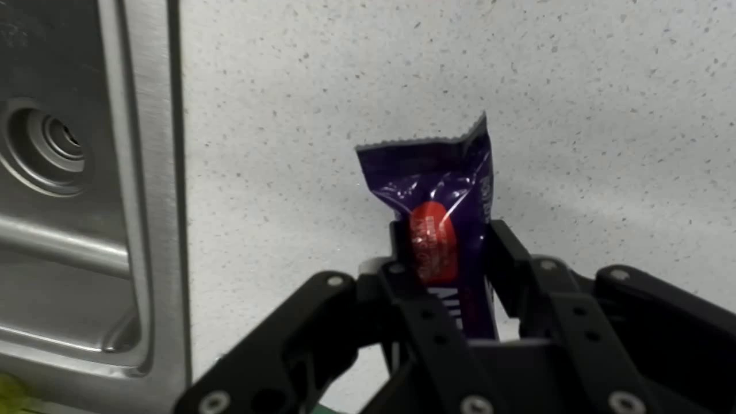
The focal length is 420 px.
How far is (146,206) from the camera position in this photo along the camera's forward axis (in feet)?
1.01

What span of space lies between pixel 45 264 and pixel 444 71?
1.704 feet

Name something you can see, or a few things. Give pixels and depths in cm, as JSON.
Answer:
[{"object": "purple packet", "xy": [426, 167], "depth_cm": 15.1}]

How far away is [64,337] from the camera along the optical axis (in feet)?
1.40

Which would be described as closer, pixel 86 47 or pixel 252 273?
pixel 252 273

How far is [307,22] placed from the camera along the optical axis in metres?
0.23

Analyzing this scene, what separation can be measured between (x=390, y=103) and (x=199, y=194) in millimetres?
152

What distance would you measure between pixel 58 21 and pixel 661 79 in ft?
1.54

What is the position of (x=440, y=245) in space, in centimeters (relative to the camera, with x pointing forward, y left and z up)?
(15.0, -2.4, -1.5)

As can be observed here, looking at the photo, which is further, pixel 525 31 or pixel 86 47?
pixel 86 47

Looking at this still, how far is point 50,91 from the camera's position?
41.7 cm

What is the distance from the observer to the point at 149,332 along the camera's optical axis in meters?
0.38

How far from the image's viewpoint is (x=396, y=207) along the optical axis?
0.504 ft

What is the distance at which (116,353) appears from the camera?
41.4 centimetres

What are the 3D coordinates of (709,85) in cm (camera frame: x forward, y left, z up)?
(22.2, -17.9, 6.2)

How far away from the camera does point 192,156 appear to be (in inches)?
11.11

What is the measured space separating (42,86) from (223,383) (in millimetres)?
469

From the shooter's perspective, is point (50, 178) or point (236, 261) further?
point (50, 178)
